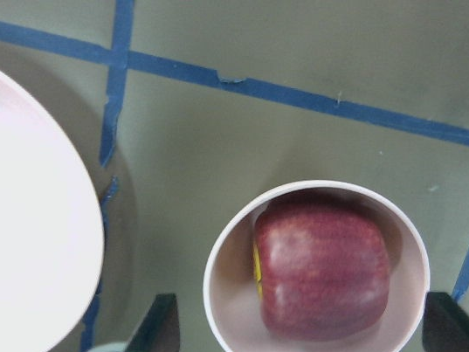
Input: Which way should I jog the tool to line it up with the apple, left or right?
Output: right
Input: Looking at the image, is the plate located at (x=42, y=216) situated on the gripper's left or right?
Output: left
Input: From the fingertips, how far forward (along the gripper axis) is the apple? Measure in cm.
Output: about 4.5cm
Input: tcp to the plate located at (x=42, y=216) along the approach axis, how far
Measure in cm.
Output: about 8.4cm
Input: Compute the up-down displacement of the plate located at (x=42, y=216) from the gripper's pointing axis in the tool frame. Measure in cm.
Output: 1.6cm up
